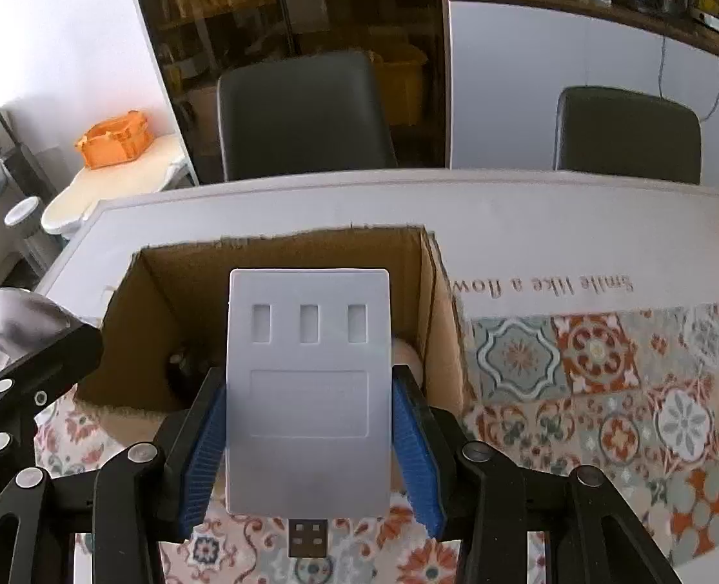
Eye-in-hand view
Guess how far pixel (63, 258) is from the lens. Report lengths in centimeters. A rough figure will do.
Around 54 centimeters.
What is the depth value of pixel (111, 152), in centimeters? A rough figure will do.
Depth: 127 centimeters.
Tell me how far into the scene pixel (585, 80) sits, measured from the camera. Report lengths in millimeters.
825 millimeters, roughly.
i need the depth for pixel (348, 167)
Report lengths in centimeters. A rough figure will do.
Its depth is about 88 centimeters.
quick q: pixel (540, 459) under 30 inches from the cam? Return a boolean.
true
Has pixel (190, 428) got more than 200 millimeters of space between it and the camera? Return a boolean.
false
